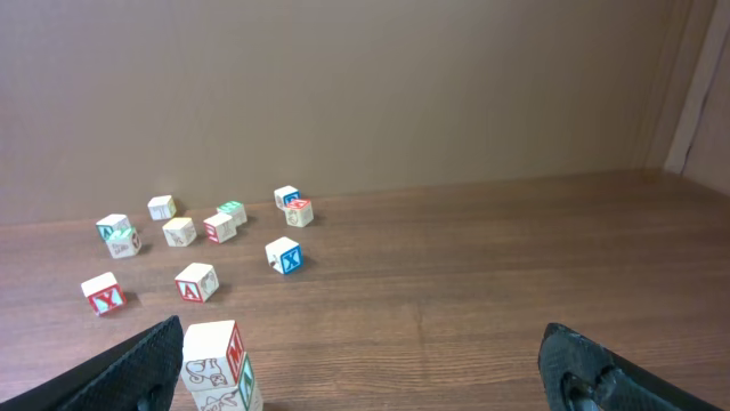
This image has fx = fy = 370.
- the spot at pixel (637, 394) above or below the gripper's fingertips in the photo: below
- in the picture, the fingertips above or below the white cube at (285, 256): below
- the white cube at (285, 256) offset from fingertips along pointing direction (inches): 12
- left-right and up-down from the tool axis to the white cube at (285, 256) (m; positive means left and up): +0.09, -0.17
